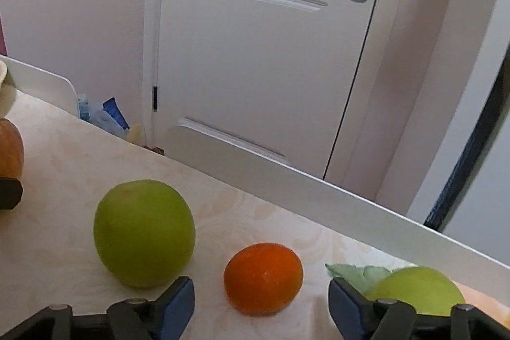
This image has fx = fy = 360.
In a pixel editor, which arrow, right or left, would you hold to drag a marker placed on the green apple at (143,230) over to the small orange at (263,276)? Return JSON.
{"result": "right"}
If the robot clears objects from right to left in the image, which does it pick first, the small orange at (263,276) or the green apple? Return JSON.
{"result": "the small orange"}
